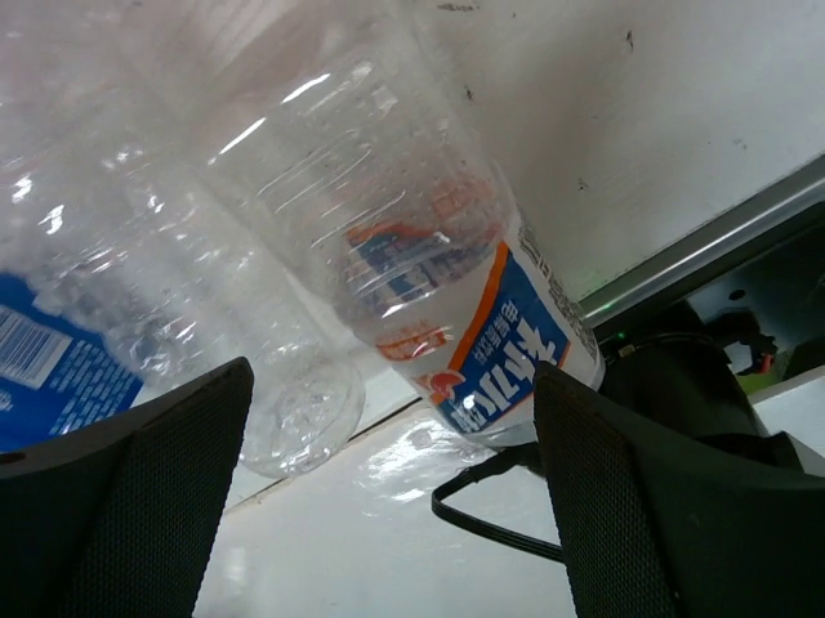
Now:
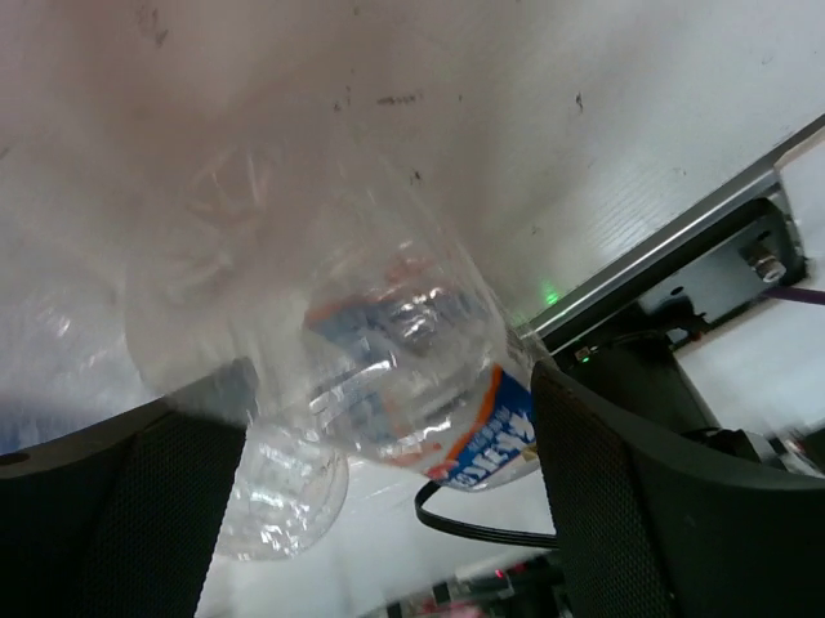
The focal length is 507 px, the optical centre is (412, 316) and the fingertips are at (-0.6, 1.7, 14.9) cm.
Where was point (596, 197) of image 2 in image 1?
[647, 160]
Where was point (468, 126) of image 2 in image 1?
[520, 49]
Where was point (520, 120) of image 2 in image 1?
[570, 50]
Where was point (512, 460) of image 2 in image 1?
[524, 398]
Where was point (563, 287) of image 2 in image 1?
[611, 269]
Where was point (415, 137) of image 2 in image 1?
[470, 50]
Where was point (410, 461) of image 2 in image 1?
[409, 352]
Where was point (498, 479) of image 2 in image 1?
[513, 429]
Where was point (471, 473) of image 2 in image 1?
[479, 403]
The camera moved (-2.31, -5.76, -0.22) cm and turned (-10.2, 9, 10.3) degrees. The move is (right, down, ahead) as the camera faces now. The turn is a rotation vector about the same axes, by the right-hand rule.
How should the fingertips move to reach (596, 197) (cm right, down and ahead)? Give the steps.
Match in image 1: (647, 160)
Lens distortion: small
Corrected for the turn = (647, 160) rotated by (10.2, -9, -10.3) degrees = (531, 32)
Parallax in y = 32 - 197 = -165 px
Pixels from centre = 32 - 316 = -284 px
Depth = (focal length * move down - pixels from centre * move ahead) / parallax = (507 * (-5.76) - (-284) * (-0.22)) / (-165) = (-2920.32 - 62.48) / (-165) = -2982.8 / (-165) = 18.1 cm
Right of the camera = (x - centre x) * depth / focal length = (596 - 412) * 18.1 / 507 = 6.6 cm
Down from the camera = (y - centre y) * depth / focal length = (197 - 316) * 18.1 / 507 = -4.2 cm
Offset = (right, down, depth) - fingertips = (6.6, -4.2, 18.1) - (-0.6, 1.7, 14.9) = (7.2, -5.9, 3.2) cm
Between the fingers? no
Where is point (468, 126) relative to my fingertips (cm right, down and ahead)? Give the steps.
Match in image 1: (520, 49)
Lens distortion: small
Corrected for the turn = (520, 49) rotated by (10.2, -9, -10.3) degrees = (384, -84)
Parallax in y = -84 - 126 = -210 px
Pixels from centre = -84 - 316 = -400 px
Depth = (focal length * move down - pixels from centre * move ahead) / parallax = (507 * (-5.76) - (-400) * (-0.22)) / (-210) = (-2920.32 - 88) / (-210) = -3008.32 / (-210) = 14.3 cm
Right of the camera = (x - centre x) * depth / focal length = (468 - 412) * 14.3 / 507 = 1.6 cm
Down from the camera = (y - centre y) * depth / focal length = (126 - 316) * 14.3 / 507 = -5.4 cm
Offset = (right, down, depth) - fingertips = (1.6, -5.4, 14.3) - (-0.6, 1.7, 14.9) = (2.2, -7.1, -0.6) cm
Between the fingers? no
